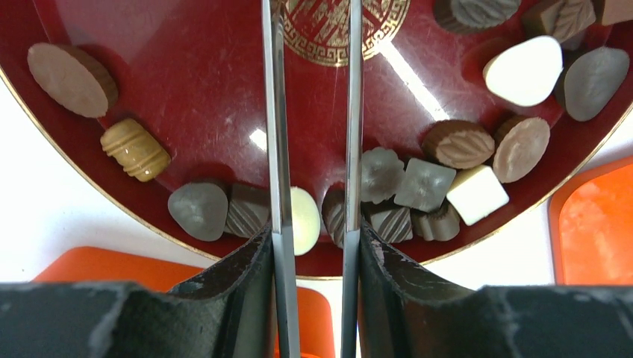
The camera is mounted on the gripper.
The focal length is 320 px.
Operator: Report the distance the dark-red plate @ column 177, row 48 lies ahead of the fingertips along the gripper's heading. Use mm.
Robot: 70 mm
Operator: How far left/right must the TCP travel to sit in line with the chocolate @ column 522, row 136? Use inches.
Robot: 4.1 in to the right
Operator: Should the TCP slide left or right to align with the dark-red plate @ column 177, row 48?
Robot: Left
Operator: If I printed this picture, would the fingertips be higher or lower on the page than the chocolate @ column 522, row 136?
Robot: Lower
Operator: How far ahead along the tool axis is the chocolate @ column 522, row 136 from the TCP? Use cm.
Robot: 4.0 cm
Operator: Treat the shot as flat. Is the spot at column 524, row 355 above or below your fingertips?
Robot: Below
